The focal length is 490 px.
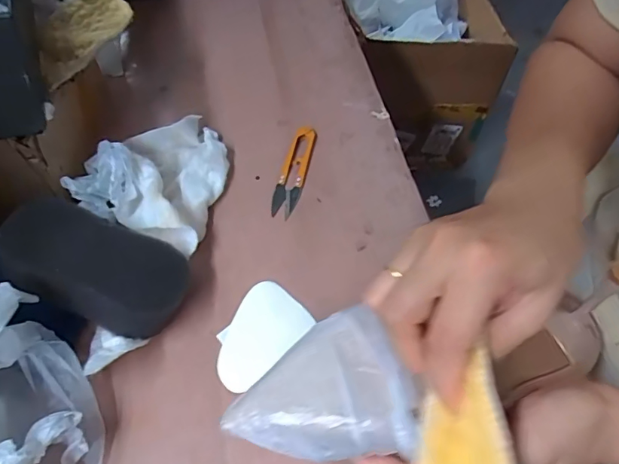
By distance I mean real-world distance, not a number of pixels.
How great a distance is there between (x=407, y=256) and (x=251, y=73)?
365mm

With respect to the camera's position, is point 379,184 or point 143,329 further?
point 379,184

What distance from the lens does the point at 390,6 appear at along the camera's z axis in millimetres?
1195

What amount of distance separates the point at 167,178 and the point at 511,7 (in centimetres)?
179.2

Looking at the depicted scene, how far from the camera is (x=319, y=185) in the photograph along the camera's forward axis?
443 mm

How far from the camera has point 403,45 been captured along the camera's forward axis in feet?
3.31

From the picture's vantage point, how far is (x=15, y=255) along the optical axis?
1.001 ft

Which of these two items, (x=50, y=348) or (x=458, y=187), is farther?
(x=458, y=187)

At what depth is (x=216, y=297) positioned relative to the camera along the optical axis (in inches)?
15.13

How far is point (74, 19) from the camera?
39.8 cm

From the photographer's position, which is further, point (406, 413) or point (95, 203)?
point (95, 203)

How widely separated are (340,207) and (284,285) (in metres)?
0.09

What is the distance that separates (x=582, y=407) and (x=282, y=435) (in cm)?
14.4

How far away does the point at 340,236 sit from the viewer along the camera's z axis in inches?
16.35

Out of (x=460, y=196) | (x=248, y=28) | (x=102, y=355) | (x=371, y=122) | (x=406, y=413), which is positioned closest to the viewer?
(x=406, y=413)

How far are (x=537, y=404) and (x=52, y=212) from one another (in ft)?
1.05

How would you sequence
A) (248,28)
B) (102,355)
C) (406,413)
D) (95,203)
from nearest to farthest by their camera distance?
(406,413) < (102,355) < (95,203) < (248,28)

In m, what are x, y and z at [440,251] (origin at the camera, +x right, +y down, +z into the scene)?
(0.060, 0.009, 0.225)

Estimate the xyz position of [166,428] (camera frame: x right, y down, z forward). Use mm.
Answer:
(-97, 133, 331)

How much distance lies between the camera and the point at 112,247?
1.124ft

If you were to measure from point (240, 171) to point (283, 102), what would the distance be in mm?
101

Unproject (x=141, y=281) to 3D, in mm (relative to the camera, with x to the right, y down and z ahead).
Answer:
(-117, 34, 336)

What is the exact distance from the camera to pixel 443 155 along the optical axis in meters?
1.29
